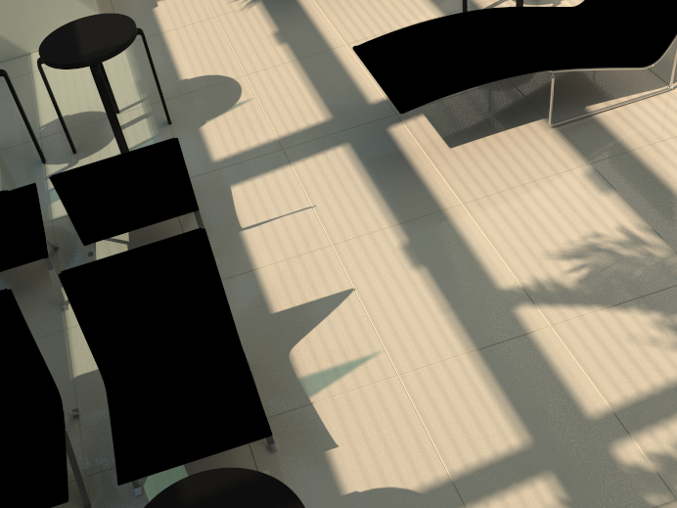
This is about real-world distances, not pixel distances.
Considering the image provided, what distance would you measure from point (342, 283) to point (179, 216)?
4.38ft

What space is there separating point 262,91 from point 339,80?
58cm

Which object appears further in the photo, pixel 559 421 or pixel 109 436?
pixel 109 436

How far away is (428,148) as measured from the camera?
5773 millimetres

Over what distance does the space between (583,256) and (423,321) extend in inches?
37.9

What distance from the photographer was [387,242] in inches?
201

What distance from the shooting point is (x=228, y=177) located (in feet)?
19.2

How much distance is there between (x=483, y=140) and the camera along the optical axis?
227 inches

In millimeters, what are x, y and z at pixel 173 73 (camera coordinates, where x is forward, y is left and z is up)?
(7065, 1327, 1421)

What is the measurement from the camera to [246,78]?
22.4 feet

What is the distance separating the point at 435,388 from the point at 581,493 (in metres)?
0.88

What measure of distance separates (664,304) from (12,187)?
4.40 m

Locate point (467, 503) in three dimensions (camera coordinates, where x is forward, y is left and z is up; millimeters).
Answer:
(3671, -568, -1090)

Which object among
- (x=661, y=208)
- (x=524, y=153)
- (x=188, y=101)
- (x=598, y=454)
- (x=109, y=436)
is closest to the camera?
(x=598, y=454)

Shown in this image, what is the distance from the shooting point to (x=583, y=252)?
4816mm

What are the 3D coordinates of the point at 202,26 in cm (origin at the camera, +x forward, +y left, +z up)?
(762, 118, 191)

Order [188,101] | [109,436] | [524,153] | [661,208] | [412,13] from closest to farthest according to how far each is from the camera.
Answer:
[109,436] → [661,208] → [524,153] → [188,101] → [412,13]

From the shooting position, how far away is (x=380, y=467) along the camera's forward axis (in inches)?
152

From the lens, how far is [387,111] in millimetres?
6186

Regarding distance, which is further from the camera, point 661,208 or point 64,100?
point 64,100

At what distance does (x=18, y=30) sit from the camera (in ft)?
25.0

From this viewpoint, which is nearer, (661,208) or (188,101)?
(661,208)

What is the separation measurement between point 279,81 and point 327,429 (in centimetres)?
341
